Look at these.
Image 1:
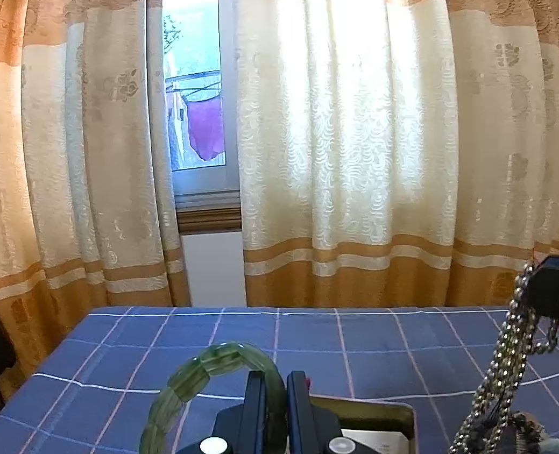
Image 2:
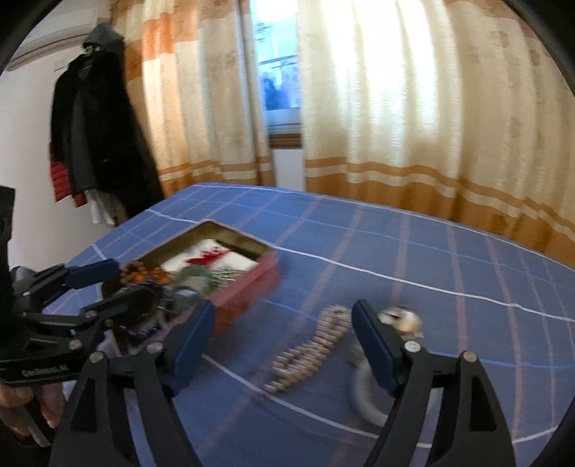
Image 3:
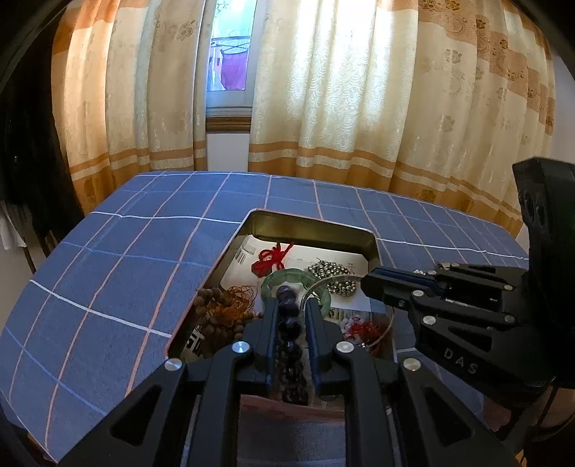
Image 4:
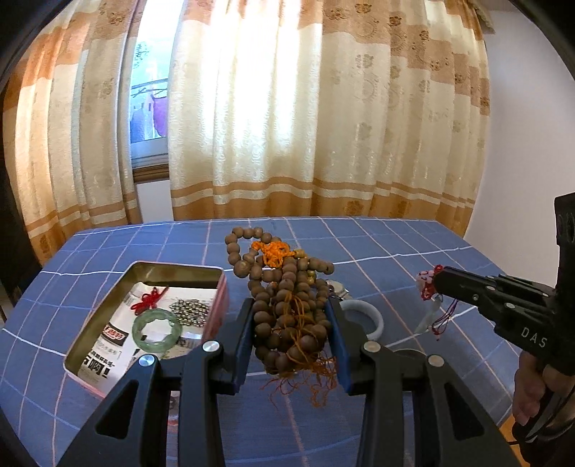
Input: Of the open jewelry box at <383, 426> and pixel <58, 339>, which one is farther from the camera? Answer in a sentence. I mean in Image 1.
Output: The farther one is pixel <58, 339>.
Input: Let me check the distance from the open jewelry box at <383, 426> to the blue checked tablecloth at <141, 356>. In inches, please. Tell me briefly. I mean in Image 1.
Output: Somewhere around 12.6 inches.
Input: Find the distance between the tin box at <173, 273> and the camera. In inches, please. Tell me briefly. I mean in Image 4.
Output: 11.0 inches from the camera.
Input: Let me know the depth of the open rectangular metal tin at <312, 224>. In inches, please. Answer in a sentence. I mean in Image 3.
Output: I'd say 10.1 inches.
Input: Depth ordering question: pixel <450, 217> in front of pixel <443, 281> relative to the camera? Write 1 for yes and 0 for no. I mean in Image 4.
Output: 0
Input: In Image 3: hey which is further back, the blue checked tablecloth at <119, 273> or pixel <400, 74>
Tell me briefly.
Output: Pixel <400, 74>, by depth.
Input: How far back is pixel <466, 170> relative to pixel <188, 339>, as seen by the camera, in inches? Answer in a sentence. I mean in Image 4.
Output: That's about 31.1 inches.
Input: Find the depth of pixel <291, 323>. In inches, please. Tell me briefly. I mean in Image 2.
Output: Estimated at 8.3 inches.
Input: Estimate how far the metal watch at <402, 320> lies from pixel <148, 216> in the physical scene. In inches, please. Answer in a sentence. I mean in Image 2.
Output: That's roughly 22.4 inches.
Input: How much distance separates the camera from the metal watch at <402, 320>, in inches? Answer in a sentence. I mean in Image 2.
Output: The metal watch at <402, 320> sits about 7.3 inches away.
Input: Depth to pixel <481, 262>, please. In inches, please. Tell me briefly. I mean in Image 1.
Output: 31.6 inches or so.
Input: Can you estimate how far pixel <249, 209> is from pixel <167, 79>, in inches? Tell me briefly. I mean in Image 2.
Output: Somewhere around 38.9 inches.
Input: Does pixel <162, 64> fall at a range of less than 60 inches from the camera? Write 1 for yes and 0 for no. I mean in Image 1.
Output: 1
